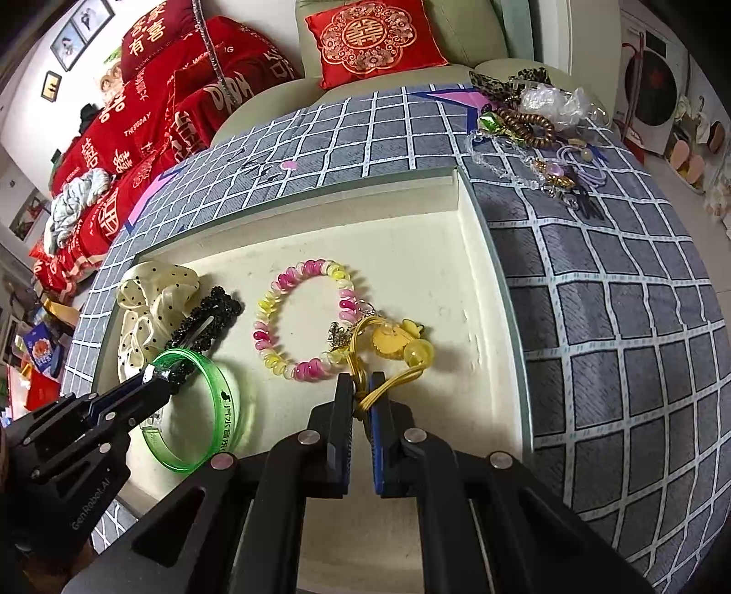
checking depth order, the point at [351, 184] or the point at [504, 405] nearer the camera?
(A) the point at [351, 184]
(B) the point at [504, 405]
(B)
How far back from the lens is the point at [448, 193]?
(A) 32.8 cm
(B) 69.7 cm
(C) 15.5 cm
(C)
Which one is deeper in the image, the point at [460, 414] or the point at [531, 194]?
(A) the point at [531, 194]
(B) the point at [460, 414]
(A)
